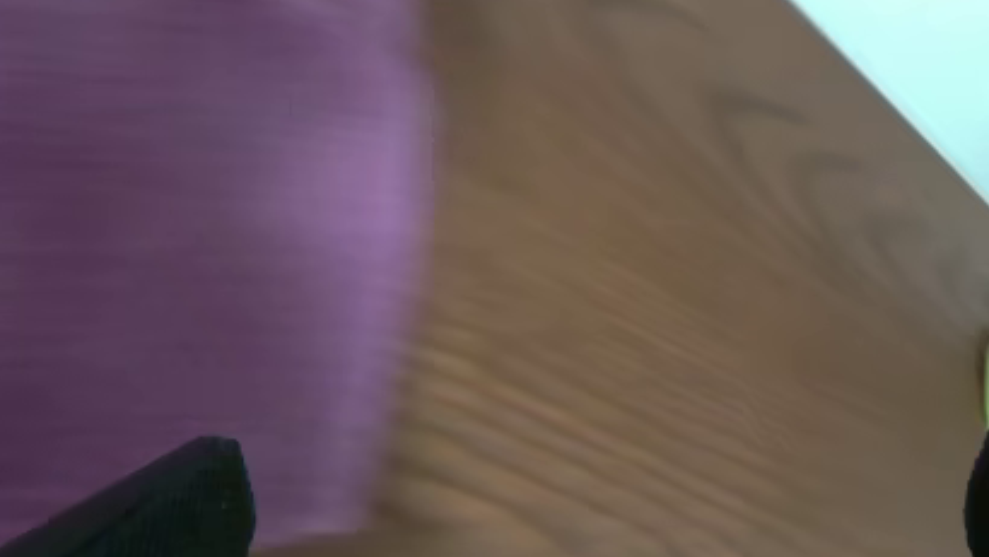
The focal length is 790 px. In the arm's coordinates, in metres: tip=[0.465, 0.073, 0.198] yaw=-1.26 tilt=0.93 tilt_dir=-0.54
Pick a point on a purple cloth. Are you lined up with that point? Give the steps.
Purple cloth: pixel (124, 90)
Going straight down, the gripper lands at: (133, 349)
Offset right in the picture ≈ -0.007 m
Offset up in the picture ≈ 0.078 m
Picture right, in the arm's axes = (cos(yaw), sin(yaw)) = (cos(-1.26), sin(-1.26)) = (0.306, -0.952)
Picture up, in the arm's axes = (-sin(yaw), cos(yaw)) = (0.952, 0.306)
Move = offset right × picture right + offset up × picture up = -0.007 × (0.306, -0.952) + 0.078 × (0.952, 0.306) = (0.072, 0.031) m
Goal = tip + move = (0.465, 0.073) + (0.072, 0.031) = (0.537, 0.104) m
Distance to move = √(0.072² + 0.031²) = 0.078 m
Lined up (within 0.02 m)? 0.078 ≥ 0.02, so no
